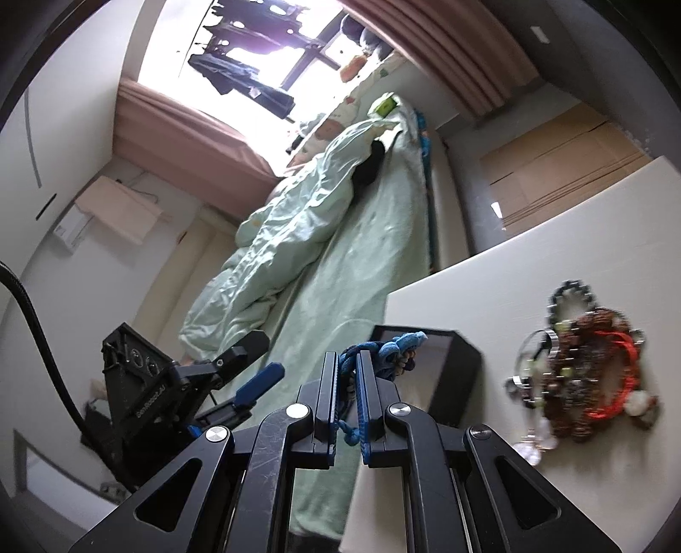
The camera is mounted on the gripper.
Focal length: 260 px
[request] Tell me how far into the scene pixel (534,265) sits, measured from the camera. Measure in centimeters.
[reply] Close to 20.5 cm.
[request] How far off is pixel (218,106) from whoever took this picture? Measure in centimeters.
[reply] Depth: 161.1 cm.
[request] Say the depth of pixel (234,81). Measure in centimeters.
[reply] Somewhere near 140.5 cm.
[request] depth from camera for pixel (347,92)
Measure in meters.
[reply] It's 1.300 m away.
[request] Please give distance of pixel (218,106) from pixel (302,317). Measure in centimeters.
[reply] Straight line: 215.2 cm.
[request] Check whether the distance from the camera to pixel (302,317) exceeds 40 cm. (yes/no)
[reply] yes
